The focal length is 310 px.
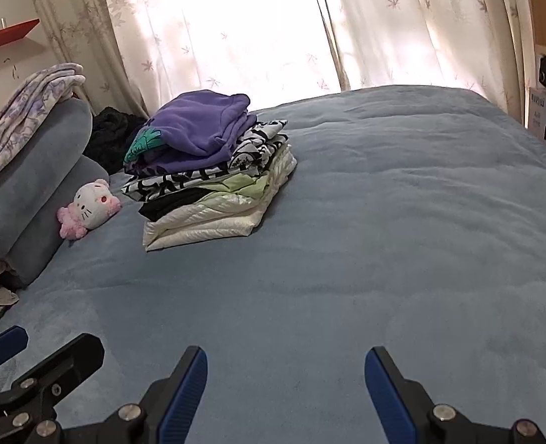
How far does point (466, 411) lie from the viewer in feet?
0.669

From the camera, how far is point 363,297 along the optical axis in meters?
0.368

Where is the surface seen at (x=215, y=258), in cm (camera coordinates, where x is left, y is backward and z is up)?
(10.4, -54.0, -6.4)

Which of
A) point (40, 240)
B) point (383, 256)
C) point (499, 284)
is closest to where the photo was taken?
point (499, 284)

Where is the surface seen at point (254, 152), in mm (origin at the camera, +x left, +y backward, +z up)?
(35, -549, 128)

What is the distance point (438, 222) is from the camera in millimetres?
450

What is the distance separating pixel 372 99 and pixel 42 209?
1.207m

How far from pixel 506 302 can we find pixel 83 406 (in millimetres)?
606

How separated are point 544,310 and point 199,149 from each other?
1.983ft

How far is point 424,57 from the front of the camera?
105.4cm

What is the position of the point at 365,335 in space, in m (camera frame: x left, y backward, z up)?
(-0.107, -0.321, -0.127)

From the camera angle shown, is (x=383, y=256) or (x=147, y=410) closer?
(x=147, y=410)

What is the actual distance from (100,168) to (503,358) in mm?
1346

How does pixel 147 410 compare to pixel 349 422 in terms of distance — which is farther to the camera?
pixel 349 422

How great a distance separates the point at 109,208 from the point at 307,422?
0.851 metres

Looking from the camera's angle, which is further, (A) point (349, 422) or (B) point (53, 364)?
(A) point (349, 422)

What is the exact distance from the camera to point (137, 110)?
1446 mm

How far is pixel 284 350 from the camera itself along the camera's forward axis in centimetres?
33.5

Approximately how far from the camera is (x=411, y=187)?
55.1cm

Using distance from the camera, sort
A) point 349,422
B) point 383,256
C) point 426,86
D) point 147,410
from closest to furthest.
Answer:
point 147,410
point 349,422
point 383,256
point 426,86

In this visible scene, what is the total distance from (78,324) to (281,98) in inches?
48.93

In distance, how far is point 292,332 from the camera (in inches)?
13.95

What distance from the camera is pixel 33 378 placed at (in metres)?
0.084
